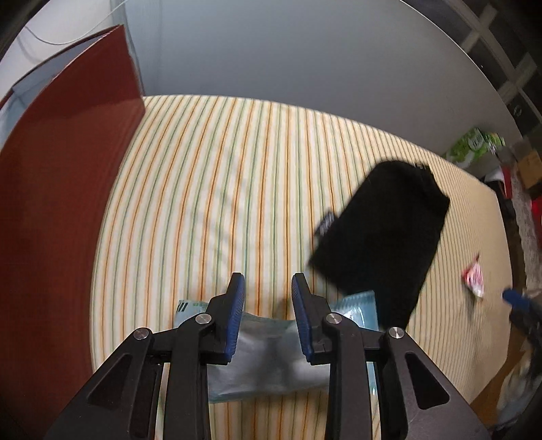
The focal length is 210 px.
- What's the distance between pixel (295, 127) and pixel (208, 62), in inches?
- Approx. 16.0 in.
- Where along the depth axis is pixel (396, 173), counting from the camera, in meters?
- Approx. 0.156 m.
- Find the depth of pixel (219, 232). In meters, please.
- Approx. 0.135 m.
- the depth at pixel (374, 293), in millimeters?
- Approx. 118 mm.
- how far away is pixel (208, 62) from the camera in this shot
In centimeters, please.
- Approx. 39.2 cm.
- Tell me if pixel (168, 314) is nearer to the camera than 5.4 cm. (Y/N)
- N.
